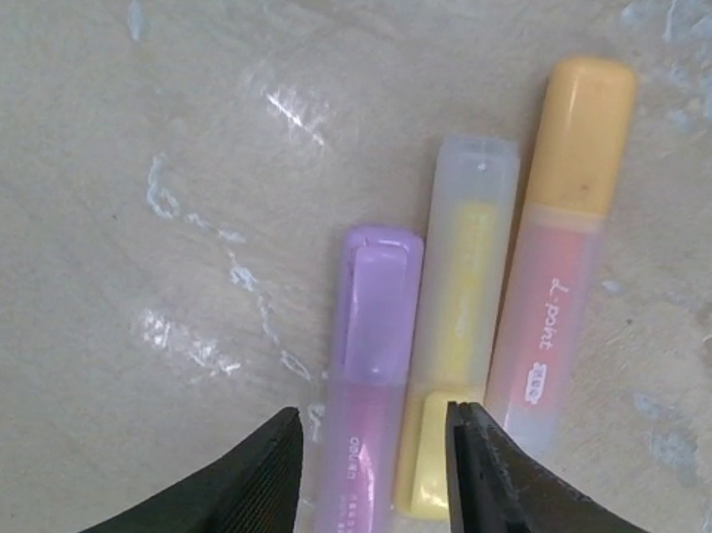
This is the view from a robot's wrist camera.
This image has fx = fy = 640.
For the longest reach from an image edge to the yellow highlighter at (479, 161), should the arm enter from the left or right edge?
left
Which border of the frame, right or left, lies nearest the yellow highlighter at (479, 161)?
right
